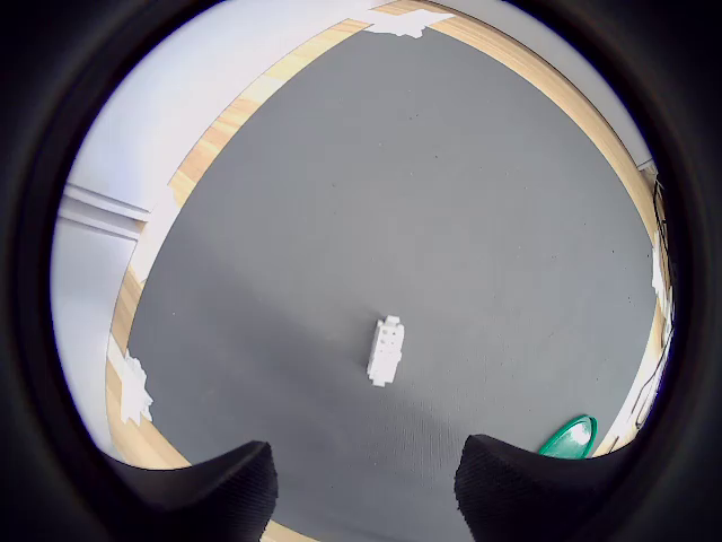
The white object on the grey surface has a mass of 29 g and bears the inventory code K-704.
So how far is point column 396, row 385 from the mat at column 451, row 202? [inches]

3.7

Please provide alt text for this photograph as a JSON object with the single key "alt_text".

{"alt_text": "Wrist-camera view of a small white object lying on a dark grey surface, with a green object near the lower right edge and two dark gripper fingers at the bottom."}

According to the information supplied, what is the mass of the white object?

29 g

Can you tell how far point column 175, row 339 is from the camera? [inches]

6.0

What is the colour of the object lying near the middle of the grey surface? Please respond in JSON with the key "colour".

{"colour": "white"}

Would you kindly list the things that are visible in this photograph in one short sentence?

A grey mat, a small white object, a green object, pieces of white tape, dark cables, a wooden edge and two dark gripper fingers are visible.

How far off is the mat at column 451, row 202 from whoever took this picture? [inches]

6.0

